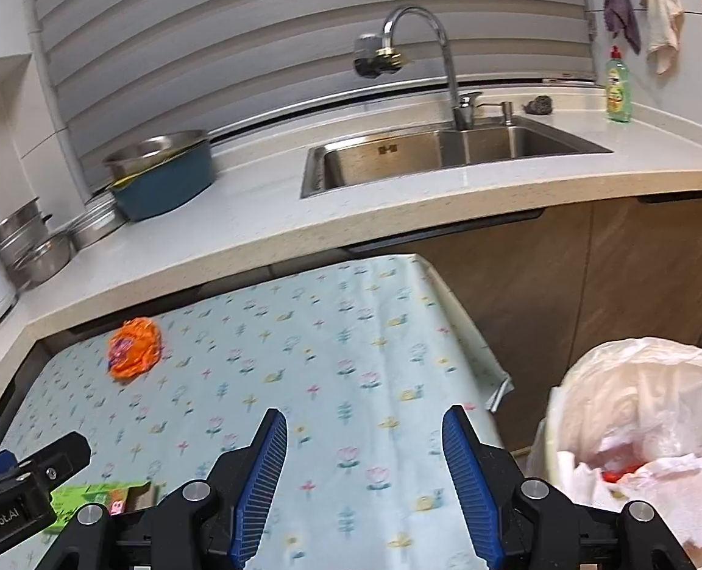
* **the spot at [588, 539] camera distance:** 2.2 inches
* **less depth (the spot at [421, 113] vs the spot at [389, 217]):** the spot at [389, 217]
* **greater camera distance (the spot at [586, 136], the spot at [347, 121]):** the spot at [347, 121]
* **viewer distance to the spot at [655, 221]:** 20.3 inches
